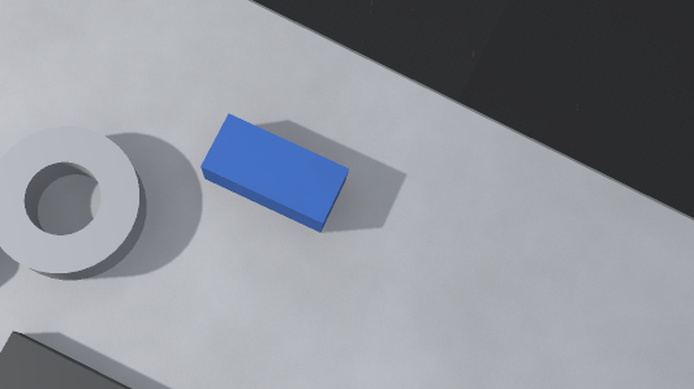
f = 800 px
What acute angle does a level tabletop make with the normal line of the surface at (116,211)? 90 deg
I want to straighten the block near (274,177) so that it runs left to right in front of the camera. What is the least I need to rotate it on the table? 24 deg
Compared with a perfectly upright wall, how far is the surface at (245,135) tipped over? 90 deg
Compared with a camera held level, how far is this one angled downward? 74 deg
